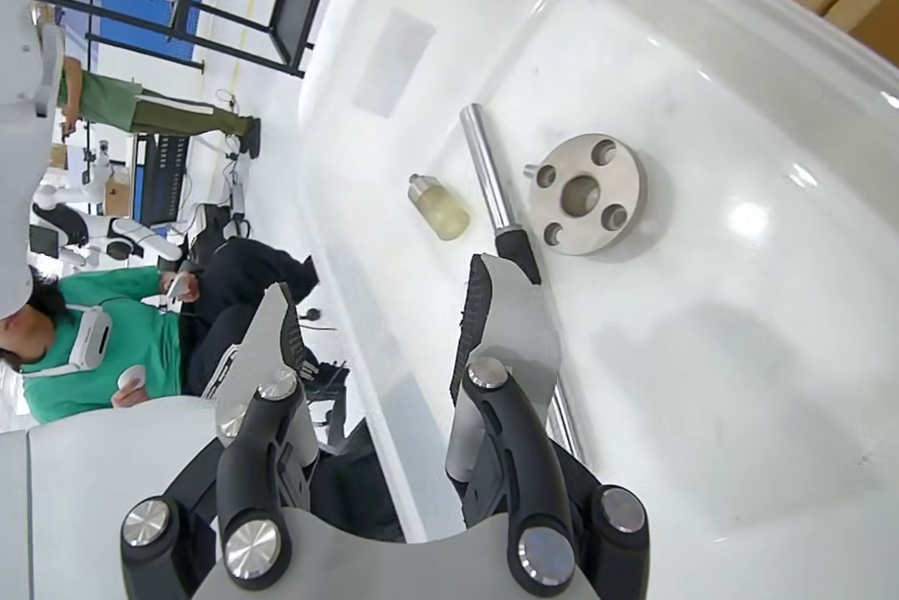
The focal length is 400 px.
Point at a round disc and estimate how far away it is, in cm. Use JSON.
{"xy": [588, 193], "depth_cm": 19.5}
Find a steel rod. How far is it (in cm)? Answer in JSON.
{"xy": [488, 167], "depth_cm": 25.1}
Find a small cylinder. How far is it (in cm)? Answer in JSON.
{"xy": [440, 208], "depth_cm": 27.4}
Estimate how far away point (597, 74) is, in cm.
19.8
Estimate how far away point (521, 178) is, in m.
0.239
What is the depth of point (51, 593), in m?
0.293
